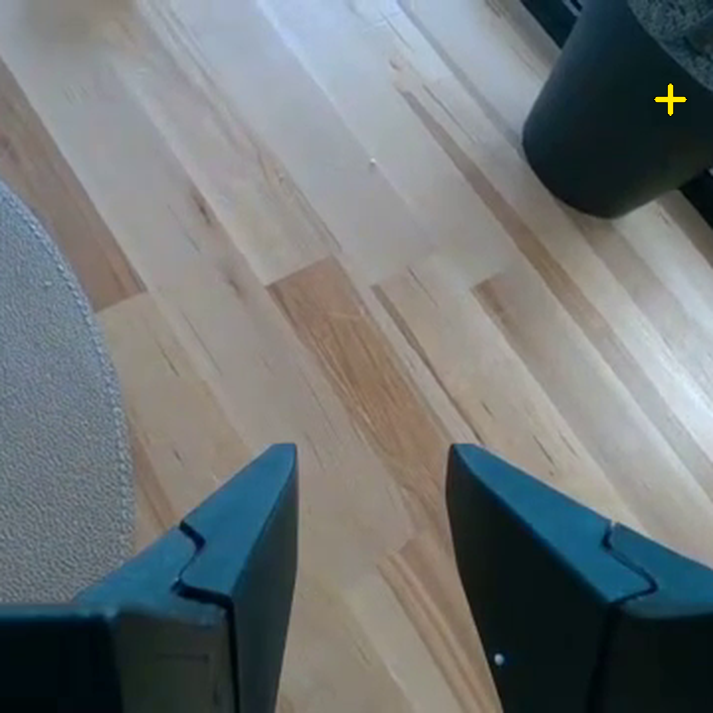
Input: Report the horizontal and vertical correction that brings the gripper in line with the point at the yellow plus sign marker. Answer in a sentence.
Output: Depth aside, aligning with the point at the yellow plus sign marker needs a move of 13.9 cm to the right and 6.4 cm up.
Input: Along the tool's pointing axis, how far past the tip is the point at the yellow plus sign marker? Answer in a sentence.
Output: Looking down the gripper's axis, the fingertips are behind the point at the yellow plus sign marker by 20.0 cm.
